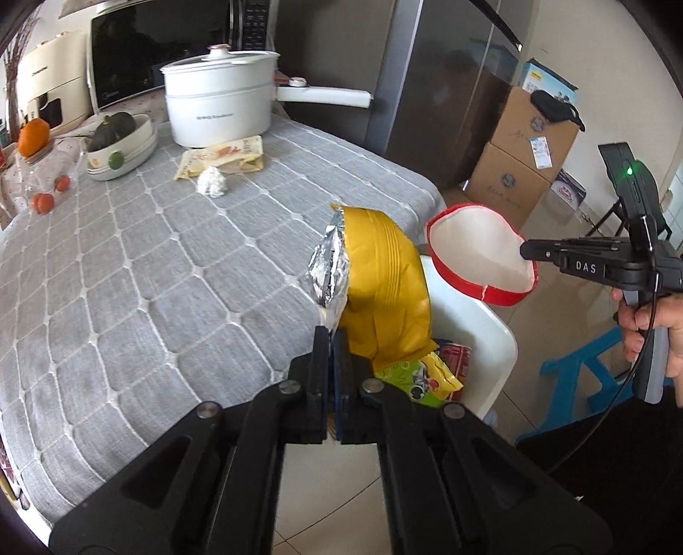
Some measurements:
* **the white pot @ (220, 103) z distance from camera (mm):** 342
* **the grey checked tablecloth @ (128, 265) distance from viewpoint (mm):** 234
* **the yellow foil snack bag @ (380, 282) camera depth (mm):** 127
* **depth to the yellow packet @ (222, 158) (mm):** 363
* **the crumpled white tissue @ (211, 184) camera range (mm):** 317
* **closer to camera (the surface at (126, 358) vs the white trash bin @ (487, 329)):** surface at (126, 358)
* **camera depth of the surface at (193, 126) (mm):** 362
